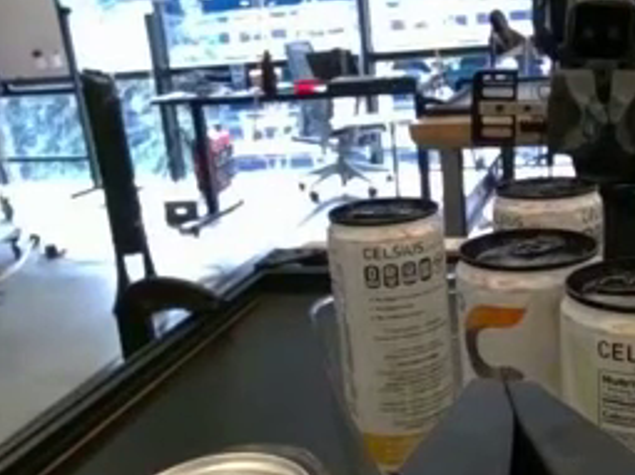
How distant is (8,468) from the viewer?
520mm

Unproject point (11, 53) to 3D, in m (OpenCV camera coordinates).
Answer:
(-1.376, -0.835, 3.946)

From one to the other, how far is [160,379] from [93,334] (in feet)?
8.928

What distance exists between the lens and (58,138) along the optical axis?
4.423 m

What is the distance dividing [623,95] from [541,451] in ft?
1.495

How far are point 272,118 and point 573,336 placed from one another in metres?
4.010

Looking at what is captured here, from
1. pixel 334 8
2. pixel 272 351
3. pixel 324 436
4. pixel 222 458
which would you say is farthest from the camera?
pixel 334 8

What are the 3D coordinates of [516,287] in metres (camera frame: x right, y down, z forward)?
(0.081, 0.020, 0.318)

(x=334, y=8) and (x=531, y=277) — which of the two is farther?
(x=334, y=8)

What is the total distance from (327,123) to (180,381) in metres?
3.453

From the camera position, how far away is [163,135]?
4.488 meters

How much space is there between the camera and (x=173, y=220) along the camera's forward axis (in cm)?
397.2

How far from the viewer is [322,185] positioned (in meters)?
4.123

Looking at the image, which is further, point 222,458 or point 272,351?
point 272,351

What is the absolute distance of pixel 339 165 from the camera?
12.819 feet

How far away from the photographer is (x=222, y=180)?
170.67 inches

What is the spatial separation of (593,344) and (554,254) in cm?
7.0

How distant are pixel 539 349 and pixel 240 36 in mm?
4381

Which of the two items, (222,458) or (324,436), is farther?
(324,436)

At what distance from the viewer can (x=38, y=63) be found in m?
3.921

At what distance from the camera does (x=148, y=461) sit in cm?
53.2

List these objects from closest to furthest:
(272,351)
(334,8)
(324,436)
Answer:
(324,436) < (272,351) < (334,8)

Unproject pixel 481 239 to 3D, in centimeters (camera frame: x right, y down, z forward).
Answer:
(7.6, 0.1, 36.6)
